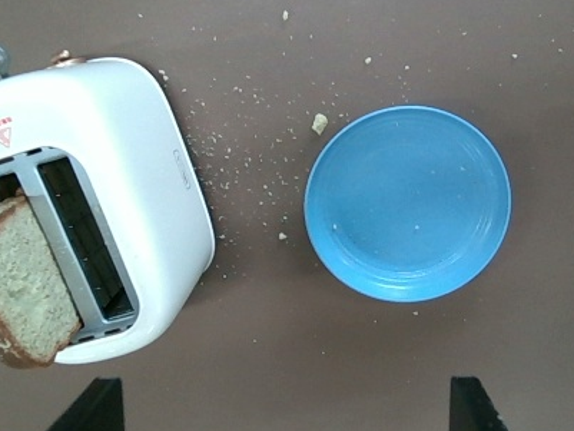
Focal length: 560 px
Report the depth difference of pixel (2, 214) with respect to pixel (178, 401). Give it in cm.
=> Approx. -26.3 centimetres.
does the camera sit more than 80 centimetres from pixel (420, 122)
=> No.
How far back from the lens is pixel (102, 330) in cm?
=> Approx. 43.8 centimetres.
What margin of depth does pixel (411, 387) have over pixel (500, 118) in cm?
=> Approx. 10.1 centimetres.
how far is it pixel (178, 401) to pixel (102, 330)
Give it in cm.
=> Approx. 24.1 centimetres.
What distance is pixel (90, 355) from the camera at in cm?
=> Approx. 44.2 centimetres.
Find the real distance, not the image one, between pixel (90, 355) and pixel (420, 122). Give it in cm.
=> Approx. 34.2 centimetres.
